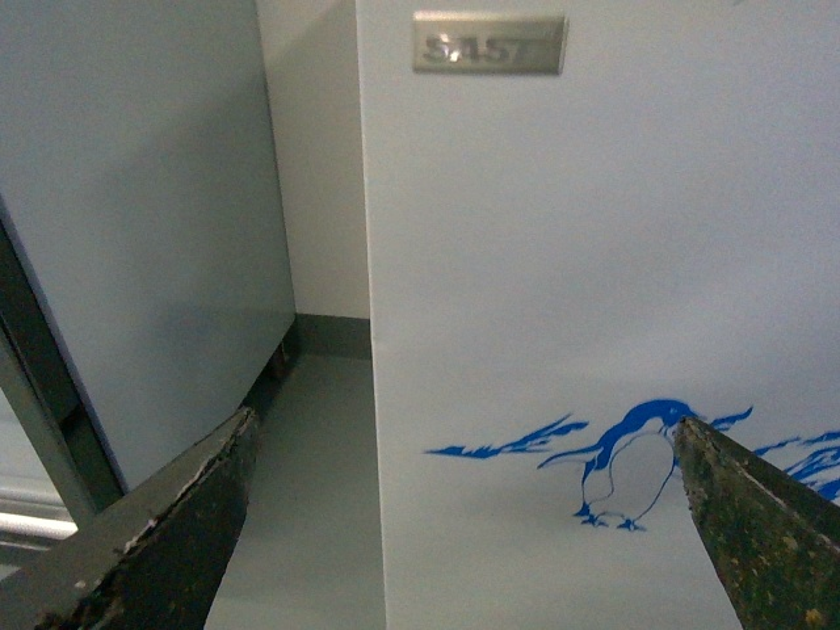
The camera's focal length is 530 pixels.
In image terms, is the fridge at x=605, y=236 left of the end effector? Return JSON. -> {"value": false}
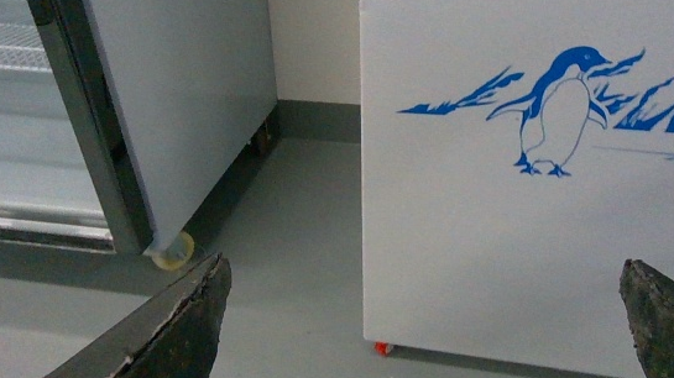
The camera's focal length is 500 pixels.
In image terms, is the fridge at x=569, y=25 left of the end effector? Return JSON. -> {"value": false}
